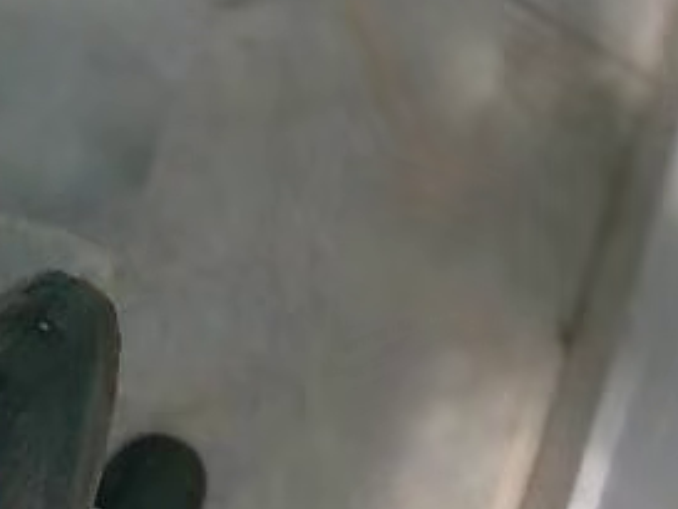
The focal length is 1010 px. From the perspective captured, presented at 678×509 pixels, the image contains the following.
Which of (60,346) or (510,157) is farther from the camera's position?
(510,157)

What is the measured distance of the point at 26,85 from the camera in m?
0.637

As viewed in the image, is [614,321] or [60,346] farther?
[614,321]

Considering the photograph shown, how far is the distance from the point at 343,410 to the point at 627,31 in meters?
0.306

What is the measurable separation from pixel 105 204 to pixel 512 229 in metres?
0.260

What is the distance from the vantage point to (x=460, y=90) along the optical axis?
2.136 feet

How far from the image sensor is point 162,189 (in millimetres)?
641

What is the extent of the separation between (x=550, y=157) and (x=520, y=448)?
18.7cm

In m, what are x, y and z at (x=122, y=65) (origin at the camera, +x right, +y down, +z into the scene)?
(-0.138, -0.120, 0.641)

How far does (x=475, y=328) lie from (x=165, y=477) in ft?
0.702

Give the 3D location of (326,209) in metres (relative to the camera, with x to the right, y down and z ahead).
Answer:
(-0.009, -0.029, 0.645)

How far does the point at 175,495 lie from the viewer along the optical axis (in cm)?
60.4

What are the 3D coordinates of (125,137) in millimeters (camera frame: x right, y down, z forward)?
(-136, -74, 640)

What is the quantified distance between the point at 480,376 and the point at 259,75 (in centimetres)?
23.8

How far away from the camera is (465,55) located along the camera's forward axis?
0.651m

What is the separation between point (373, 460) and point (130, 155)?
247mm

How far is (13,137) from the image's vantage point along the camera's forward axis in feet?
2.084

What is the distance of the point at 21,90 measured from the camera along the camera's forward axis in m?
0.636

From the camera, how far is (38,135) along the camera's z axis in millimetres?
636

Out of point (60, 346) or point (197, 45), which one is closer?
point (60, 346)

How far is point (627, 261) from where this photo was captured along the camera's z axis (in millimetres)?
601
